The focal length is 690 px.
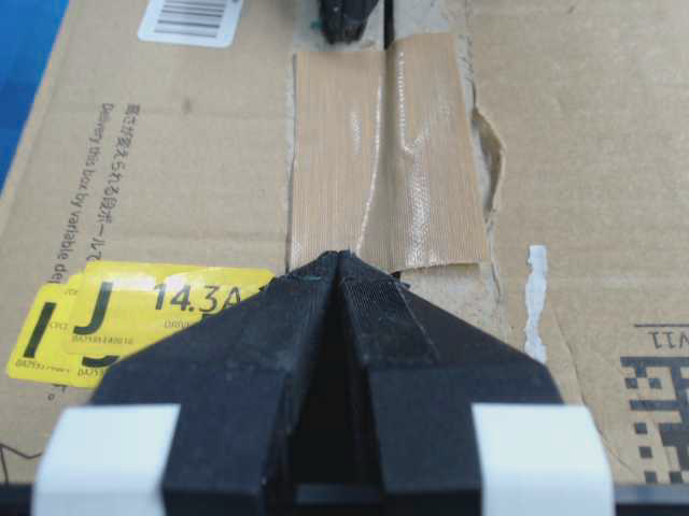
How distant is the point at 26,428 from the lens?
138mm

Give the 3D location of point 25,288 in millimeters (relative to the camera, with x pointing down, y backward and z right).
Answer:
(8, -154, -69)

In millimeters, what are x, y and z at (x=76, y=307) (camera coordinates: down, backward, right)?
(12, -151, -56)

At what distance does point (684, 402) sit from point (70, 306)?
0.427ft

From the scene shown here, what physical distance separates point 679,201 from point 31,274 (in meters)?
0.15

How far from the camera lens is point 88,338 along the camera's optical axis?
147 mm

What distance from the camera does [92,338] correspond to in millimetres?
147

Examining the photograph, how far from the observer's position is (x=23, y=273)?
0.512 ft

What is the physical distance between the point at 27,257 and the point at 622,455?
0.14 m

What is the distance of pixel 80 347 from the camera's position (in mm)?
146

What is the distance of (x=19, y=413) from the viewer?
0.14 m

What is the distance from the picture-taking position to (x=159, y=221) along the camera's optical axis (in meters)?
0.16

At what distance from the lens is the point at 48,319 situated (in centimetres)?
15.0
